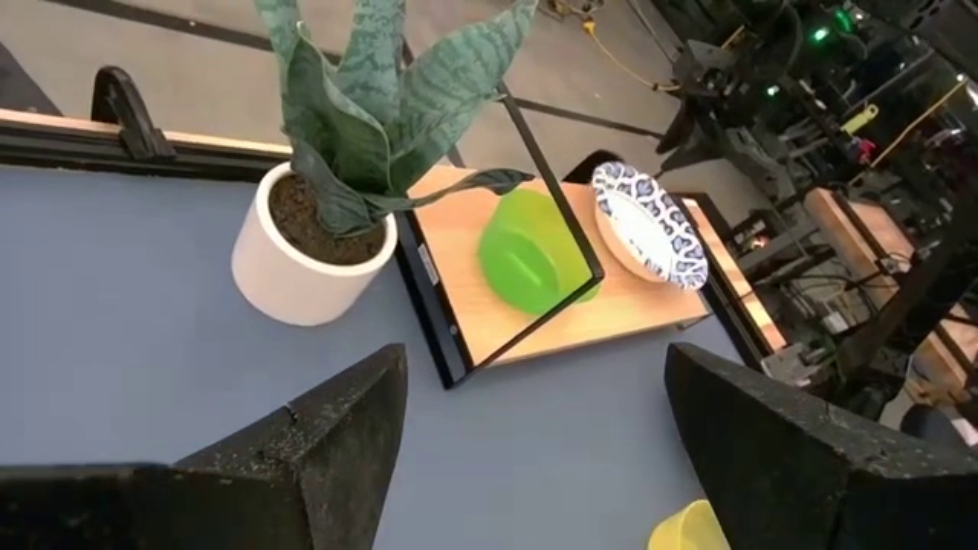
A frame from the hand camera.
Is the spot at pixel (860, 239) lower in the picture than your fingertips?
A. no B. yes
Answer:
A.
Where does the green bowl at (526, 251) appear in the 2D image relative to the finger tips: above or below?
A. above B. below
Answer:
A.
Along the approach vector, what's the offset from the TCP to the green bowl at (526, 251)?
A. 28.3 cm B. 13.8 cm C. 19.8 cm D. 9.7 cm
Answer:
A.
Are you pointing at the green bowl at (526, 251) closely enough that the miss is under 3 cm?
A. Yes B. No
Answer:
B.
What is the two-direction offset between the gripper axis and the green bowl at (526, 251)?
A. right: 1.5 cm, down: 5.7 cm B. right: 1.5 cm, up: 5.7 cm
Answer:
A.
